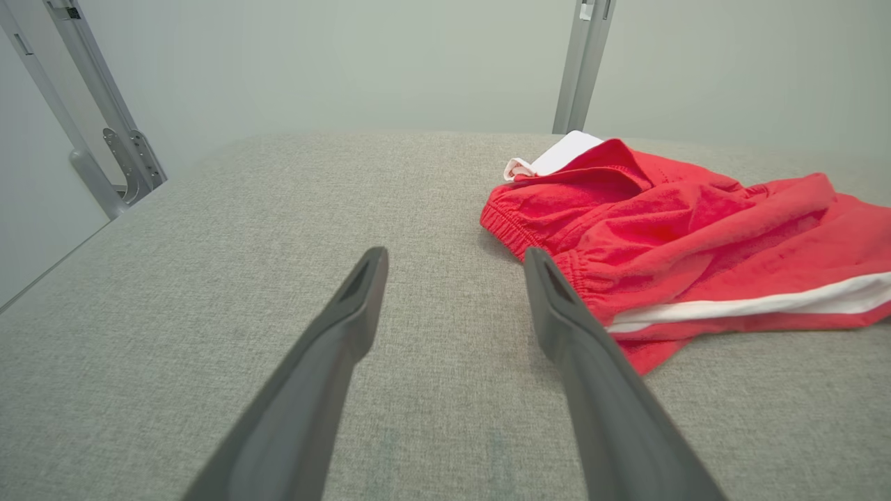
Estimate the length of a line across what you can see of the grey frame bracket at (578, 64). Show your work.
Physical size ≈ 6.8 cm
Opposite edges: (565, 62), (598, 69)
Size in the image = √((598 - 565)² + (69 - 62)²) = 34 px
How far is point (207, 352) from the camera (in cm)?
18.4
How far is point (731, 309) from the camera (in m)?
0.173
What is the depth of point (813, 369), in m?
0.173
